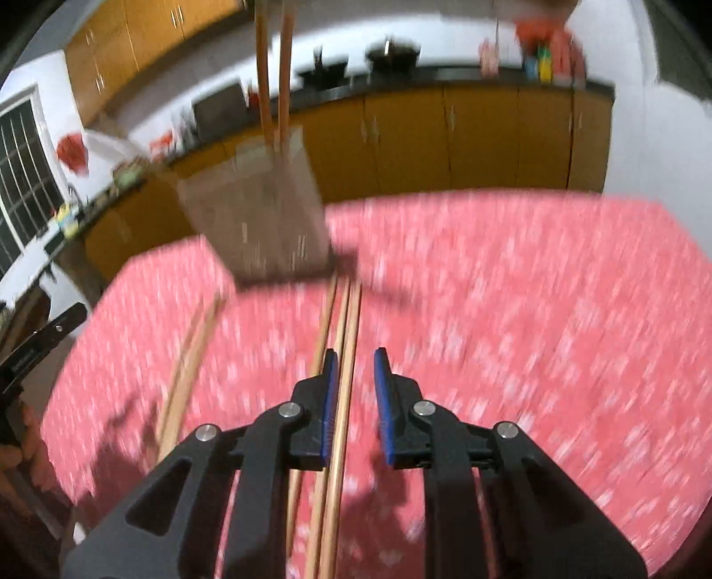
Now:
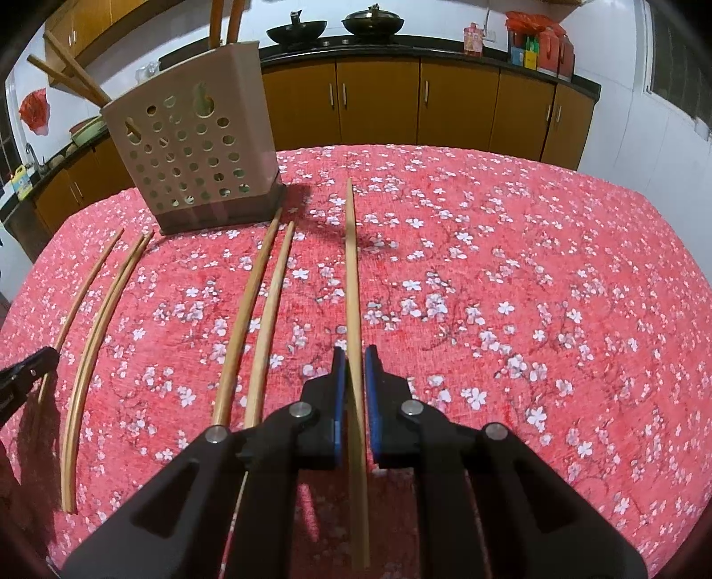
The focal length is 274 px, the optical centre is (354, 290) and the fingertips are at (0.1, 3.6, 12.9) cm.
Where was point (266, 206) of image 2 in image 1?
[323, 266]
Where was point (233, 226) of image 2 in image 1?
[298, 283]
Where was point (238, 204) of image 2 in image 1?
[302, 266]
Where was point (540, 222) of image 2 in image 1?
[547, 260]
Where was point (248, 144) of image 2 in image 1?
[304, 222]
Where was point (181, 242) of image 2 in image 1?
[256, 296]
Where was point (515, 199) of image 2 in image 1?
[527, 239]
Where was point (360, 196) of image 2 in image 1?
[398, 252]
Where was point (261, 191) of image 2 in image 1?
[320, 258]
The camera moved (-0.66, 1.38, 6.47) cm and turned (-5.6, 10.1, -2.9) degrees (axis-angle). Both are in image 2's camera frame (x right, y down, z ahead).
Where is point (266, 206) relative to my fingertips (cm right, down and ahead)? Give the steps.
Match in image 1: (323, 266)
Lens distortion: too large to triangulate
Depth by eye: about 20.8 cm
Right of the camera: about -7.2 cm
Down from the camera: about -6.8 cm
Offset = (right, down, depth) - fingertips = (-7.2, -6.8, 20.8) - (0.1, 3.6, 12.9) = (-7.3, -10.4, 7.9) cm
Between the fingers? no
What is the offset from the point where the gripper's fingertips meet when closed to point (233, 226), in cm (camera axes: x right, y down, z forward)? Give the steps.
Match in image 1: (298, 283)
Lens distortion: too large to triangulate
Depth by eye: about 21.3 cm
Right of the camera: about -10.4 cm
Down from the camera: about -5.4 cm
Offset = (right, down, depth) - fingertips = (-10.4, -5.4, 21.3) - (0.1, 3.6, 12.9) = (-10.5, -9.0, 8.4) cm
Between the fingers? no
